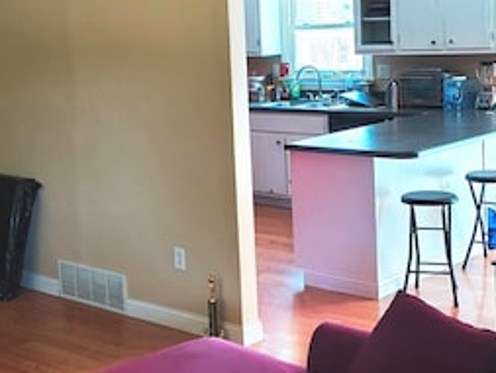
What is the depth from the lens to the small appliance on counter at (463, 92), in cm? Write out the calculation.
Edge pixels: (442, 89), (479, 89)
True size across the line of sight ≈ 25.9 cm
Size in pixels = 479 − 442 = 37 px
Focal length ≈ 940 px
Distance from the camera = focal length × true size / size in pixels = 940 × 25.9 / 37 = 658.0 cm
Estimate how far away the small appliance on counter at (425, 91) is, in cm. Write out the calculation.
Edge pixels: (397, 88), (444, 88)
True size across the line of sight ≈ 33.6 cm
Size in pixels = 444 − 397 = 47 px
Distance from the camera = focal length × true size / size in pixels = 940 × 33.6 / 47 = 672.0 cm
